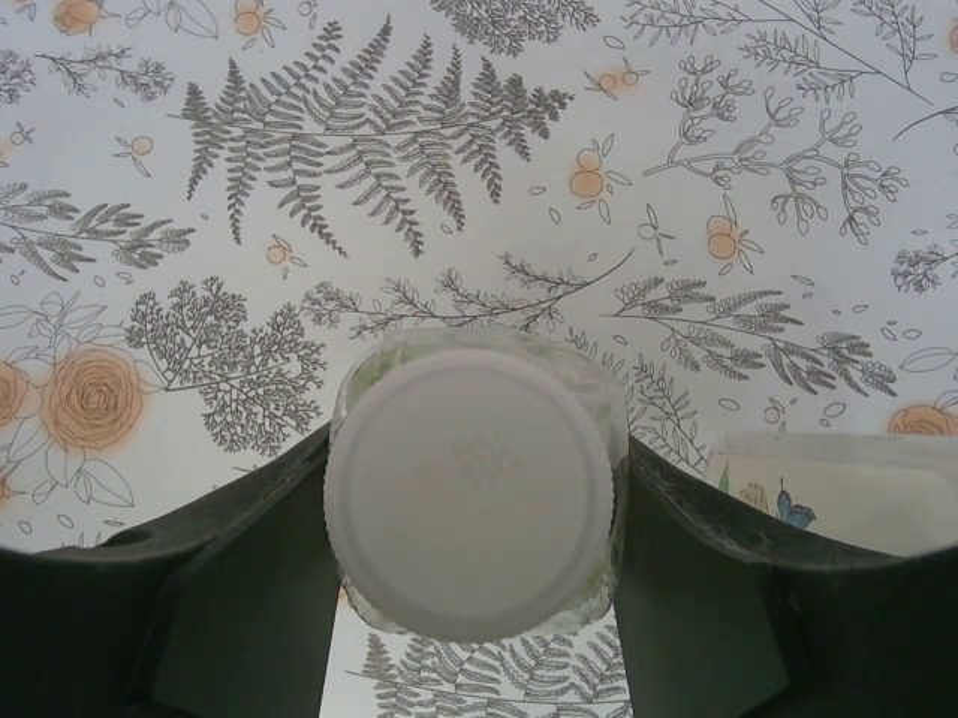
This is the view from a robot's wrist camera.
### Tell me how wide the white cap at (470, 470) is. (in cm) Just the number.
4.9

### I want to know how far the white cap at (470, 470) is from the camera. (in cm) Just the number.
10.0

